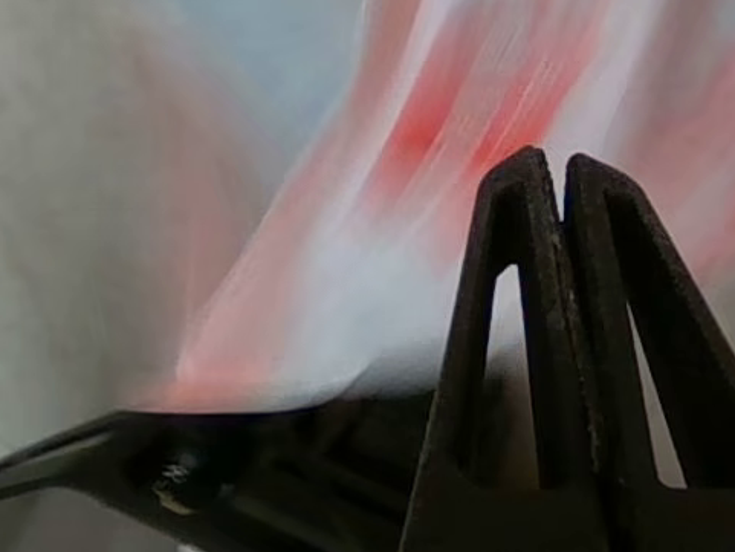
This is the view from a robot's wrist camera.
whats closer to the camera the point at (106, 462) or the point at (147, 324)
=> The point at (106, 462).
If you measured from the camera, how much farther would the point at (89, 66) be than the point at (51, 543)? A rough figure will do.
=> 8 in.
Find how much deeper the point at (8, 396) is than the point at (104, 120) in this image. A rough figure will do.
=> 7 in.
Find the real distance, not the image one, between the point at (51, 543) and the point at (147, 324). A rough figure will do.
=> 11 in.
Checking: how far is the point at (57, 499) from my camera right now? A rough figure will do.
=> 19 in.
